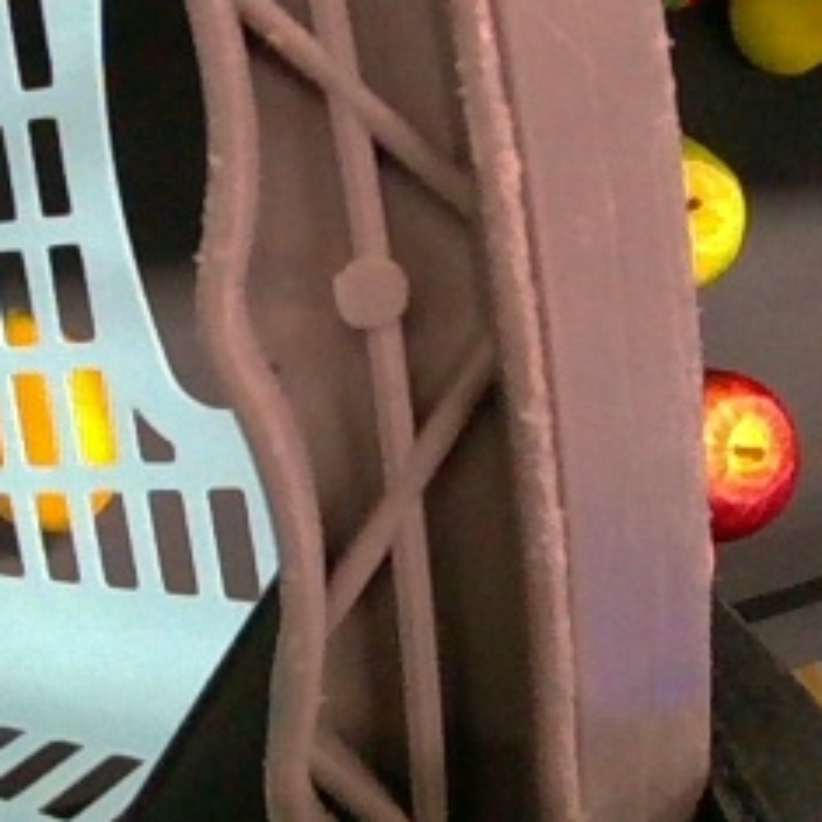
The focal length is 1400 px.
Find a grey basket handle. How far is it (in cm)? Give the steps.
Pixel: (452, 271)
Edge pixels: (197, 251), (677, 172)
Apparent span = sqrt((677 - 197)^2 + (251 - 172)^2) = 486 px
True span ≈ 2.4 cm
Distance from the camera = focal length * true span / apparent span = 1400 * 2.4 / 486 = 6.9 cm
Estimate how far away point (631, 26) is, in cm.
6.9
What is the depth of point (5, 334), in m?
0.292
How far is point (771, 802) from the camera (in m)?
0.068
